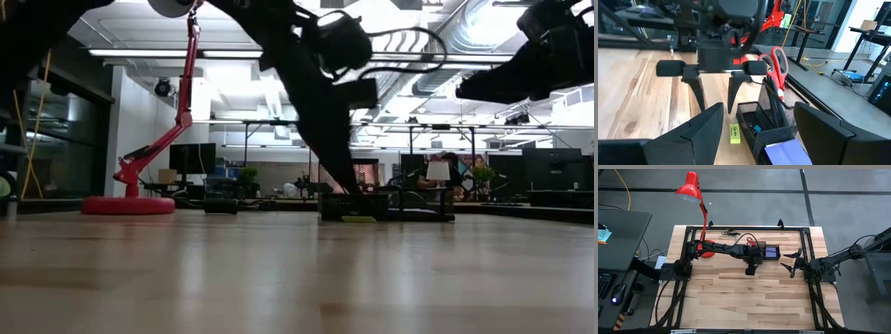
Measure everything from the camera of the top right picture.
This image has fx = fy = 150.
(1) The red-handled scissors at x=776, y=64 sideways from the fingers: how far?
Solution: 5.3 cm right.
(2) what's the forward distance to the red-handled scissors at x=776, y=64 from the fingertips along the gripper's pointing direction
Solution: 22.0 cm.
